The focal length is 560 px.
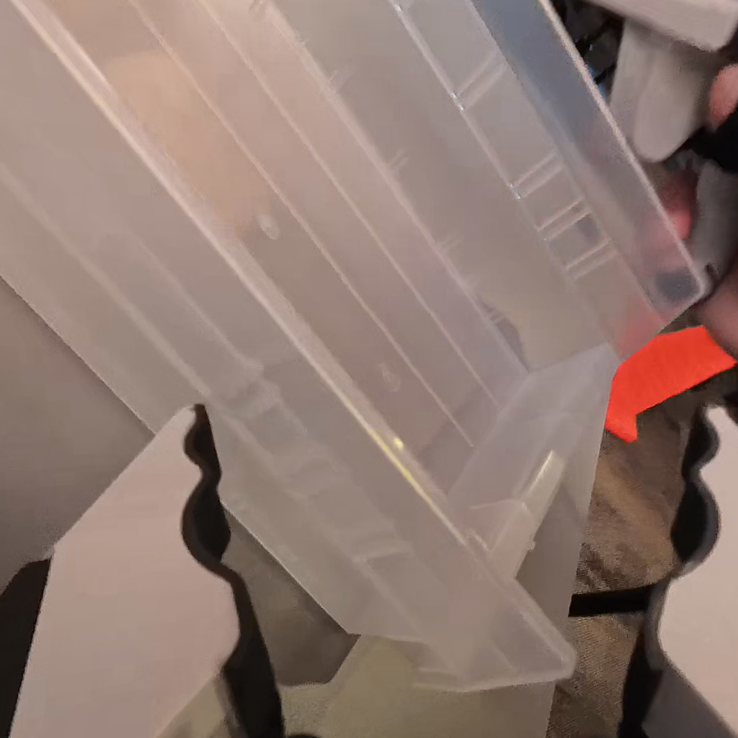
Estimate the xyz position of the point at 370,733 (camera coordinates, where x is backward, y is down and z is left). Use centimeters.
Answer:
(-17.9, 12.8, -0.1)

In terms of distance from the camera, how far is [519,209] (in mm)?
273

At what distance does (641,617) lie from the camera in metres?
1.415

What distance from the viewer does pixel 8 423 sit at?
165 millimetres

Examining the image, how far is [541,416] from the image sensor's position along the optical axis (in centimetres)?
25.3

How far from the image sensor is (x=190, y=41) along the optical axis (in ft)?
0.843

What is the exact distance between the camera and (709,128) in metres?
0.227

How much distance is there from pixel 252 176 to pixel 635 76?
15.8cm

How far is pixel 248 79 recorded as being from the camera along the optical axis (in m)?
0.268

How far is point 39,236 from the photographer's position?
6.14 inches

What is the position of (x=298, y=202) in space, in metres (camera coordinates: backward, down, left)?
(-0.258, -0.067, 0.026)

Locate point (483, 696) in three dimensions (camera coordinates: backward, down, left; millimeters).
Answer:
(-211, 139, -49)

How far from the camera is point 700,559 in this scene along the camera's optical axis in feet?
0.244
